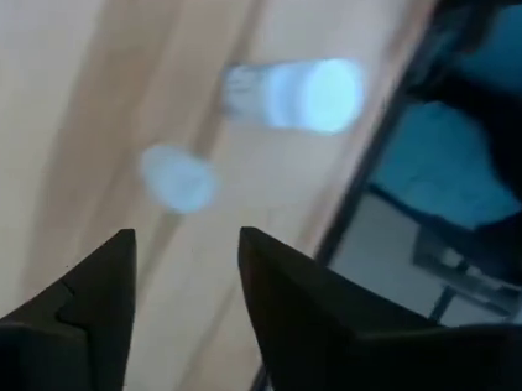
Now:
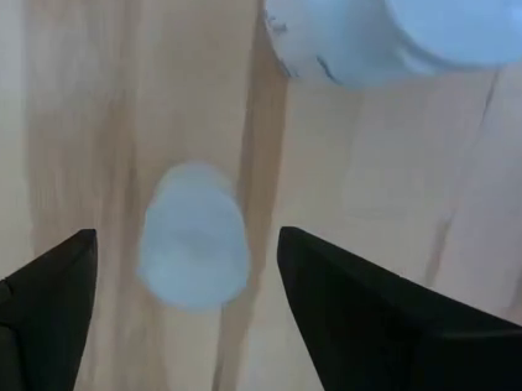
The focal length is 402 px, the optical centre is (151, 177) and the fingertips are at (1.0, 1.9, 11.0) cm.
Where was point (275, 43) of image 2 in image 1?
[231, 94]
